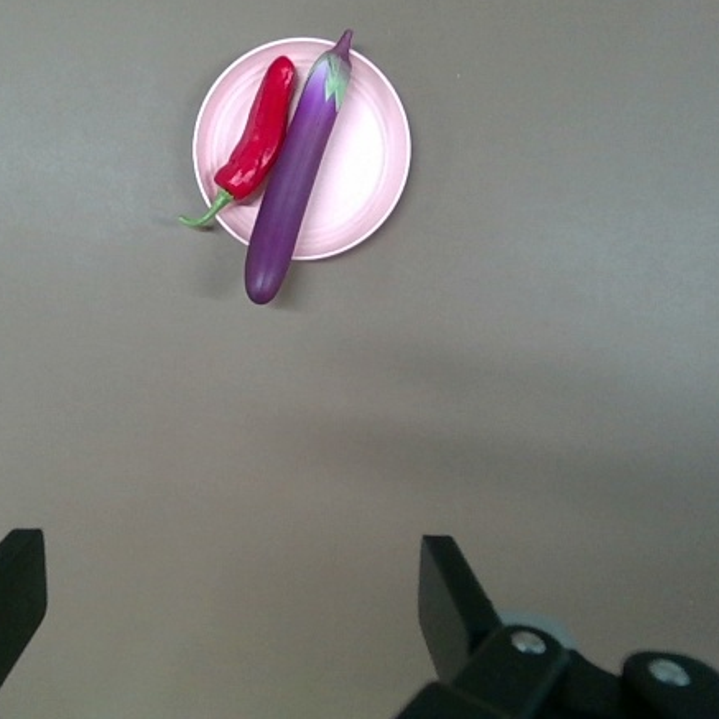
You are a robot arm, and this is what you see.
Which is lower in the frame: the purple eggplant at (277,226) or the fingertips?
the fingertips
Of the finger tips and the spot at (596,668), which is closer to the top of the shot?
the finger tips
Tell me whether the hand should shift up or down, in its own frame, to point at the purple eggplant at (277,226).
up
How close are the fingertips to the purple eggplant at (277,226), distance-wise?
16.5 inches
